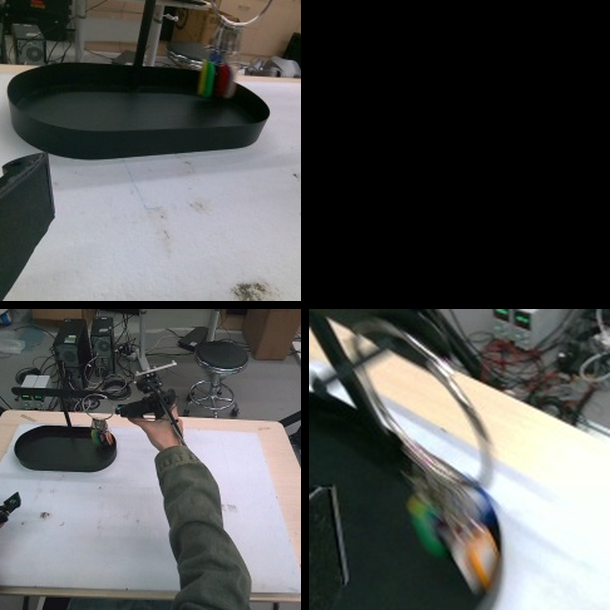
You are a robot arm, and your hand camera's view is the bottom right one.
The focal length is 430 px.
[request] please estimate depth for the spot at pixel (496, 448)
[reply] Depth: 39.1 centimeters.
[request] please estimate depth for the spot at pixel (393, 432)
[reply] Depth: 34.4 centimeters.
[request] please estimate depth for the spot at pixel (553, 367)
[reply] Depth: 141.2 centimeters.
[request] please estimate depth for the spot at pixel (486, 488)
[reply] Depth: 34.5 centimeters.
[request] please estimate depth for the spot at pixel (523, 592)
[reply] Depth: 28.6 centimeters.
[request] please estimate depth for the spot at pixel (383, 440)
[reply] Depth: 35.3 centimeters.
